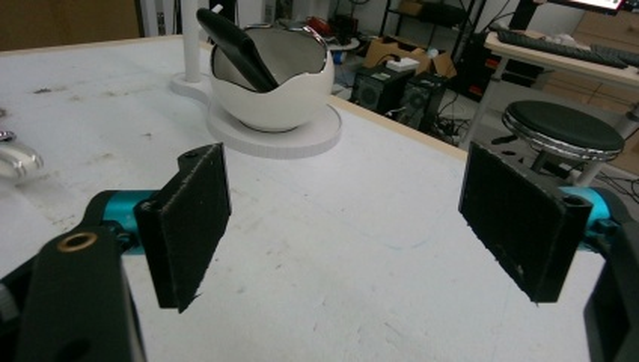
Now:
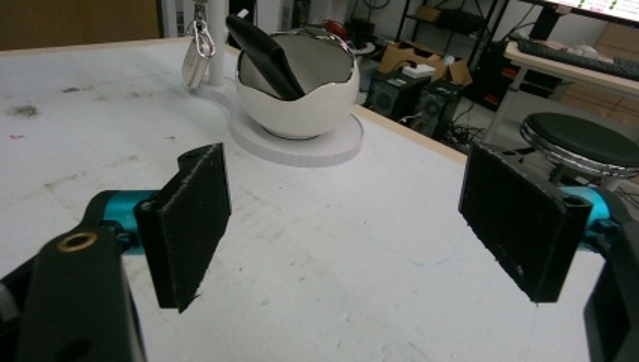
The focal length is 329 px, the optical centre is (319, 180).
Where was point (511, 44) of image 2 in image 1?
[491, 34]
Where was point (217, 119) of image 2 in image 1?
[195, 116]
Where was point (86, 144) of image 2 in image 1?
[59, 143]
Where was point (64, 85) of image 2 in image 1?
[35, 86]
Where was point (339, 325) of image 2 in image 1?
[316, 309]
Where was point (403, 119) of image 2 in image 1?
[388, 113]
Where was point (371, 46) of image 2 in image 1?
[355, 41]
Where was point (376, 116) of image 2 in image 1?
[356, 108]
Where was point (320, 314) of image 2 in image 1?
[296, 299]
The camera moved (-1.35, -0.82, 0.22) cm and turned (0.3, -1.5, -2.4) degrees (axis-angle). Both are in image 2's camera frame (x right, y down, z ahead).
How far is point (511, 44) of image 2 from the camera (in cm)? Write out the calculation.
Same point in image 1: (491, 34)
Lens distortion: small
Corrected for the turn = (491, 34) rotated by (-0.3, 1.5, 2.4) degrees = (508, 42)
Shift in x = 508 - 511 = -3 px, too small to triangulate
Depth ≈ 134.1 cm
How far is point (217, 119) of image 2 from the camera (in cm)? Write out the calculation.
Same point in image 1: (195, 116)
Lens distortion: small
Corrected for the turn = (195, 116) rotated by (-0.3, 1.5, 2.4) degrees = (208, 113)
Shift in x = 208 - 217 = -9 px, too small to triangulate
Depth ≈ 40.4 cm
